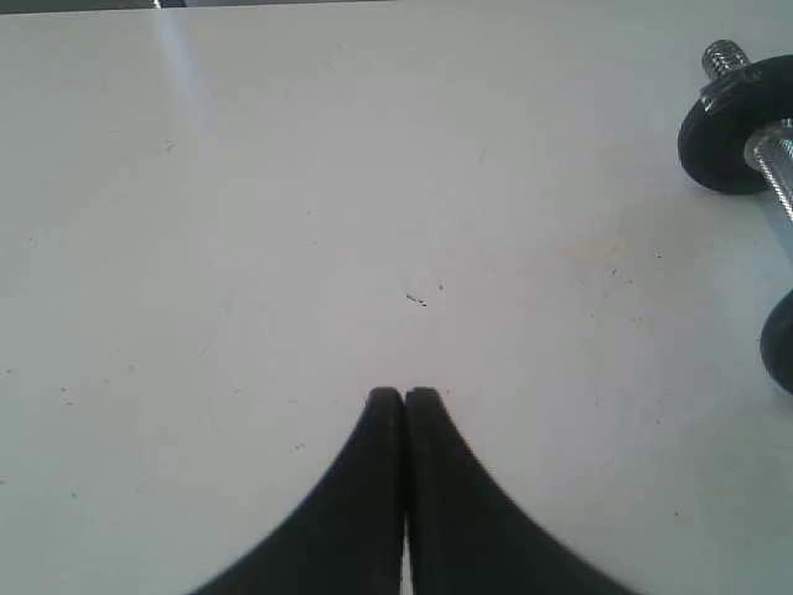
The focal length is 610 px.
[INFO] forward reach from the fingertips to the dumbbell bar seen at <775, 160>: 22.3 cm
